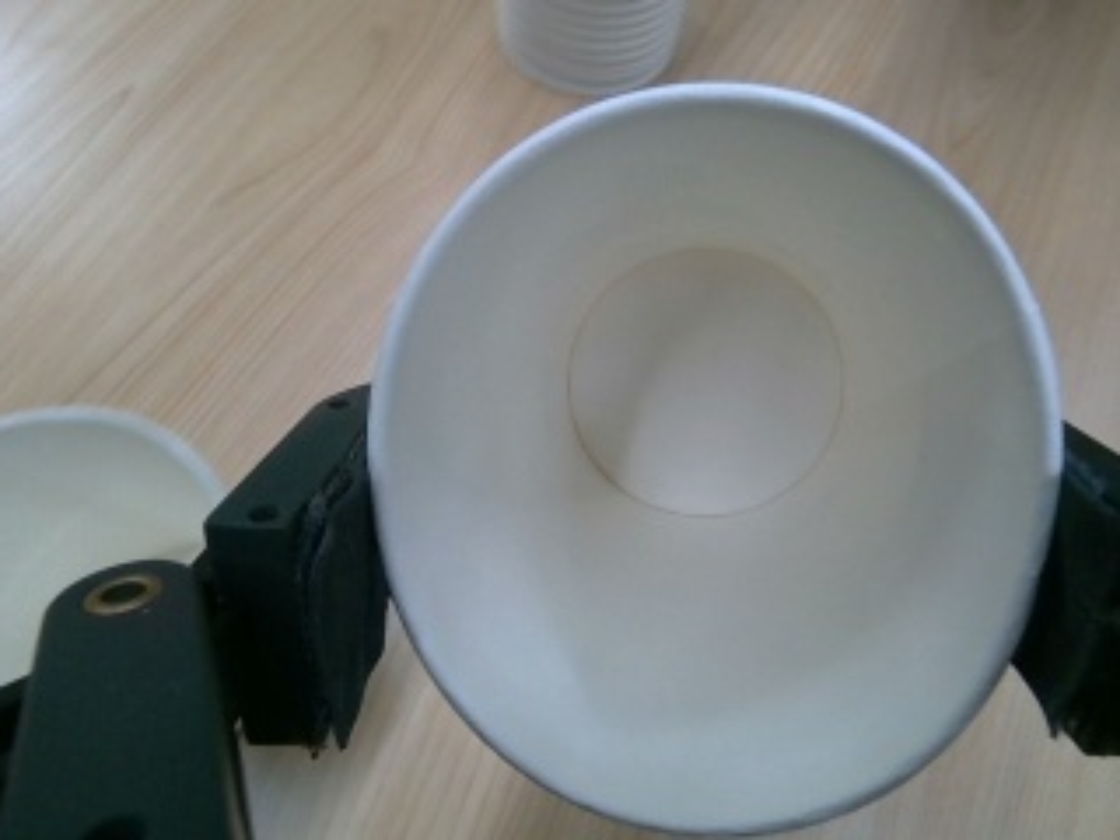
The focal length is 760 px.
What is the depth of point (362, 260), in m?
0.257
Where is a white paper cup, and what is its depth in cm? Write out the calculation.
Location: (593, 47)
Endpoints: (505, 47), (677, 47)
Apparent span = 677 - 505 = 172 px
Actual span: about 6.6 cm
Depth = focal length * actual span / apparent span = 760 * 6.6 / 172 = 29.2 cm
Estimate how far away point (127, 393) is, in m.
0.232
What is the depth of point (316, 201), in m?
0.264
